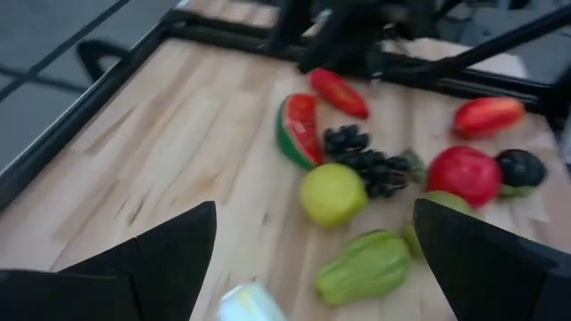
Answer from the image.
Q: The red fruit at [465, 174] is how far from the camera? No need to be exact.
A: 34 cm
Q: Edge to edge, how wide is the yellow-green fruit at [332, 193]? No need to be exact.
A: 7 cm
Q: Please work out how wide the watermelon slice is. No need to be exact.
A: 6 cm
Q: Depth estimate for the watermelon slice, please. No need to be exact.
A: 39 cm
